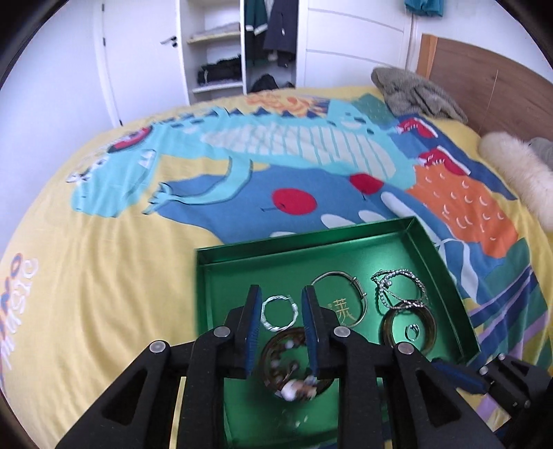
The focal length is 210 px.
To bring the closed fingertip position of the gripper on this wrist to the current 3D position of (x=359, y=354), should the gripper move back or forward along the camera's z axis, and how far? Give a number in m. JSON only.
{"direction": "back", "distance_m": 0.067}

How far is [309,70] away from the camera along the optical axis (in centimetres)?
100.4

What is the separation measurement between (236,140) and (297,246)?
0.327 m

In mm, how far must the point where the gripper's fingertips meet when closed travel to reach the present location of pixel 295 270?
119

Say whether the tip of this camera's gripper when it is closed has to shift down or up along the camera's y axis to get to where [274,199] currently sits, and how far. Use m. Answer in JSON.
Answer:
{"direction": "up", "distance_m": 0.090}

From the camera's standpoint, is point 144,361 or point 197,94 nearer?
point 144,361

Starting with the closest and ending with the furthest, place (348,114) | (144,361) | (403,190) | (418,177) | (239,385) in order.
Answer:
(144,361) → (239,385) → (403,190) → (418,177) → (348,114)

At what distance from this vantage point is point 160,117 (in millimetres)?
669

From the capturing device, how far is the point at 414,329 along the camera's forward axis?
0.644 ft

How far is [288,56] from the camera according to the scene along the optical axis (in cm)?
103.5

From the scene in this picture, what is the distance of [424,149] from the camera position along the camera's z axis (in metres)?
0.422

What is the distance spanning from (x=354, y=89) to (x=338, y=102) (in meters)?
0.227

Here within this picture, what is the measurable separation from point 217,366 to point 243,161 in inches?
15.06

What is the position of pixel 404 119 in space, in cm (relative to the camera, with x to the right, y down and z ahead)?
(38.2, -36.2, 51.0)

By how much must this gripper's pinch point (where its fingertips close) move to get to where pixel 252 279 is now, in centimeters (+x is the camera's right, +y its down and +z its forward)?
(-3.3, 1.6, 11.0)

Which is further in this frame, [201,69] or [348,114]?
[201,69]

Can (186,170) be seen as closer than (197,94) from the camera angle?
Yes

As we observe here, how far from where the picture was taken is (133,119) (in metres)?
1.549

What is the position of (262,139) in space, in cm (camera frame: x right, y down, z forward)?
(-4.4, -21.9, 45.0)

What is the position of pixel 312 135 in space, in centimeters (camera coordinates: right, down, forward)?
(7.4, -24.2, 47.0)

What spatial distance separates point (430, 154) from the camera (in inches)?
15.97

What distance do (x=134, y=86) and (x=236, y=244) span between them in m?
2.224

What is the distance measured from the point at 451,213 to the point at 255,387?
1.331 feet

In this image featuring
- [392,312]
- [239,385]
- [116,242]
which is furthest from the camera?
[116,242]

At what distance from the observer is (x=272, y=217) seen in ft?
0.977

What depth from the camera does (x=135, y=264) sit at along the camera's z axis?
9.63 inches

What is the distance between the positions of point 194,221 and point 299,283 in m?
0.173
